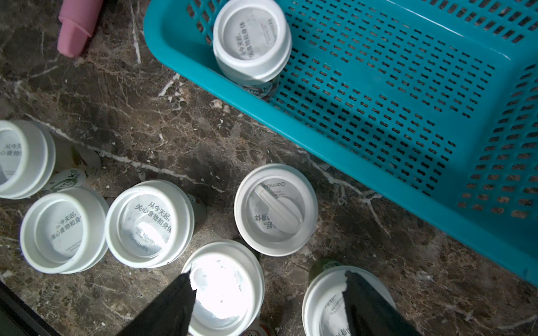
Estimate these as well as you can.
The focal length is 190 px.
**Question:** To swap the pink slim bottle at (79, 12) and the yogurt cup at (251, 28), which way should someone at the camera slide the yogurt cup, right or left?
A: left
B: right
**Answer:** A

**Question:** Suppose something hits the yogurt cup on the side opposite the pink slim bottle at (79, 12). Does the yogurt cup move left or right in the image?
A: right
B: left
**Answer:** B

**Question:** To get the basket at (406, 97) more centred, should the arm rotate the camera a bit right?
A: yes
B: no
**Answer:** A

